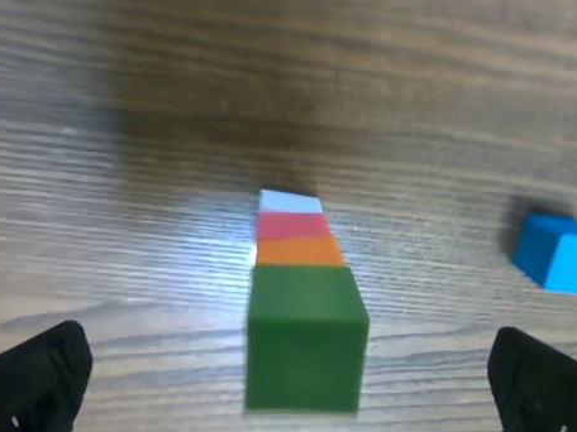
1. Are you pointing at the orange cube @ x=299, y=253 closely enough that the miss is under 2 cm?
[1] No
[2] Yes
[2]
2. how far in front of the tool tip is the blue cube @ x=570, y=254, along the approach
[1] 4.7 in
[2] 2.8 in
[2]
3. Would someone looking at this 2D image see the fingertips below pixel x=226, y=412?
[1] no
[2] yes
[1]
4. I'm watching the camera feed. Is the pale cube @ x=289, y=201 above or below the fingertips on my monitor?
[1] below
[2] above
[2]
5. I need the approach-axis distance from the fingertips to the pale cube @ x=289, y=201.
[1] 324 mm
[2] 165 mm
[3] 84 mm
[3]
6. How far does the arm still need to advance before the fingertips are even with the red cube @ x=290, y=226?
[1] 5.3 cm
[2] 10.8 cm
[1]
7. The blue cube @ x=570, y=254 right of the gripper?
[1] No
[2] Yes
[2]
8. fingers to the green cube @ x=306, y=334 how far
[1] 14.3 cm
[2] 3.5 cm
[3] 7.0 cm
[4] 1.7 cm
[4]
